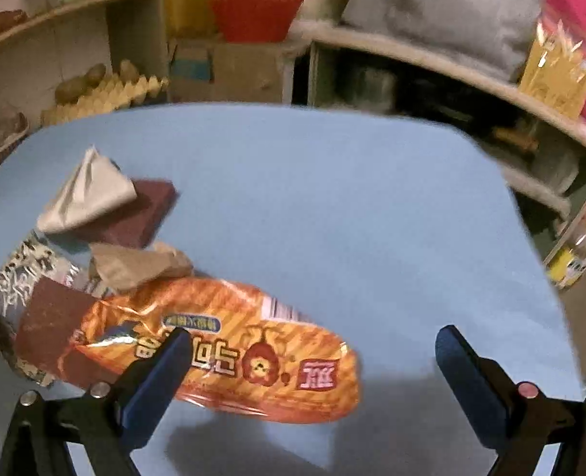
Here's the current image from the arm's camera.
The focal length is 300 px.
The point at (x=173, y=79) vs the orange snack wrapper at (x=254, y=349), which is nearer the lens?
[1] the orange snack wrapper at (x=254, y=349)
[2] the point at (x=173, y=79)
1
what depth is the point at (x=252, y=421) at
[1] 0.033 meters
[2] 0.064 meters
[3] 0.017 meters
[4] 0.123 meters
4
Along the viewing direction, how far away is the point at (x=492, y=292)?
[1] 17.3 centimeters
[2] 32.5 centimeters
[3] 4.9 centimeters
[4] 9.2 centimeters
1
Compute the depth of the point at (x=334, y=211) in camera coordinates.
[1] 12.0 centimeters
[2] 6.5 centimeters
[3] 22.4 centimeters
3
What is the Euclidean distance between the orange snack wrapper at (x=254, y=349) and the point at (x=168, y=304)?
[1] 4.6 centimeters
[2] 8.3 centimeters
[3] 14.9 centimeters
1
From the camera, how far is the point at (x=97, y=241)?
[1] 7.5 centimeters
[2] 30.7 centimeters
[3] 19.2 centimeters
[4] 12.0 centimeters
3
